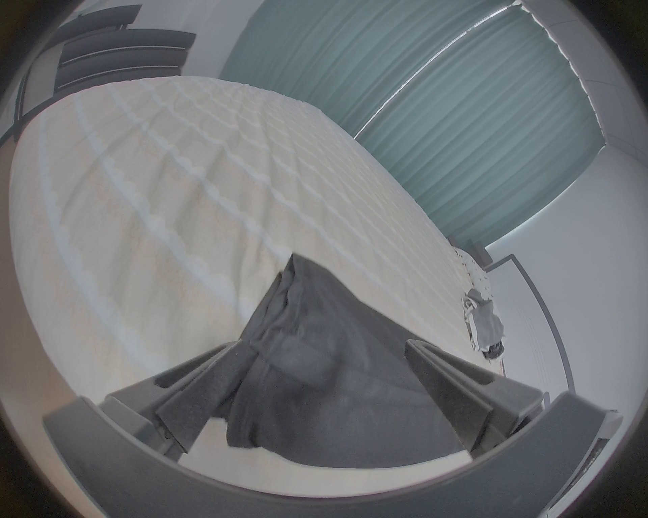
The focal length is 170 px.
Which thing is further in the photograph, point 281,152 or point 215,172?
point 281,152

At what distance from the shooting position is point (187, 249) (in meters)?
0.129

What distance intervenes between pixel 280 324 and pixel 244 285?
48 mm

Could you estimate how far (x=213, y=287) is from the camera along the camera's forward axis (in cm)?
12.9

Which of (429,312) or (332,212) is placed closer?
(332,212)

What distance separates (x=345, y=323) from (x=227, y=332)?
11.0 centimetres

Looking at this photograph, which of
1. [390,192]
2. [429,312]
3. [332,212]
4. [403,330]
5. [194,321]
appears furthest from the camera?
[390,192]

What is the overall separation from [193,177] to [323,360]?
0.232m

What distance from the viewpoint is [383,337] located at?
20.0 cm

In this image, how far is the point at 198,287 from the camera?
122 millimetres

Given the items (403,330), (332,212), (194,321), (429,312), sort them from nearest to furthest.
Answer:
(194,321)
(403,330)
(332,212)
(429,312)

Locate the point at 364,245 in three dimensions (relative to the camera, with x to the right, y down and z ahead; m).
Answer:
(0.075, -0.024, 0.312)

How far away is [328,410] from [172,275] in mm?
169

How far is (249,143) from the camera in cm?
26.0

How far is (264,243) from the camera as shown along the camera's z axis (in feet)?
0.606

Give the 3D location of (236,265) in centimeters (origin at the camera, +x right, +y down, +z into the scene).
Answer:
(-7.9, 0.6, 15.2)

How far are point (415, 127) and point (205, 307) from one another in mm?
1703

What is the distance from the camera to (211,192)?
6.70 inches

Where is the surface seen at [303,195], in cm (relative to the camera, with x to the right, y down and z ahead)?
(-3.2, -10.3, 27.5)

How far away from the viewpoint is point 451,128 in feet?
3.272

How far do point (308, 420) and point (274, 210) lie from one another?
8.88 inches

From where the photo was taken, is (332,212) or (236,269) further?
(332,212)

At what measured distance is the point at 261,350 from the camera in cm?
12.0
